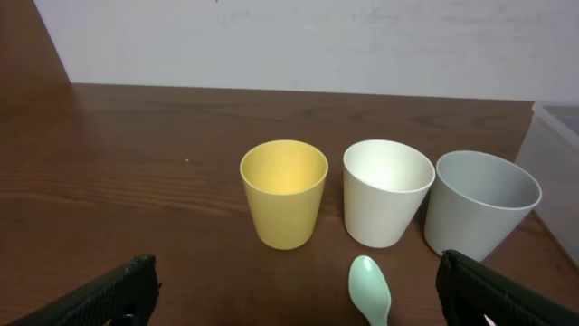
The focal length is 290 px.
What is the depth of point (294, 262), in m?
0.27
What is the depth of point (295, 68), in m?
0.56
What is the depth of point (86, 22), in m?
0.55
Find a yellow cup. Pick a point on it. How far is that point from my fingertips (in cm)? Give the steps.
Where the fingertips would meet: at (288, 267), depth ≈ 9.5 cm
Yellow cup: at (284, 164), depth ≈ 29.3 cm
Forward = object depth - fingertip depth = 29.3 - 9.5 = 19.8 cm
Right of the fingertips ≈ -0.6 cm
Down from the fingertips ≈ -3.3 cm
Total distance = √(forward² + right² + down²) = √(19.8² + (-0.6)² + (-3.3)²) = 20.1 cm
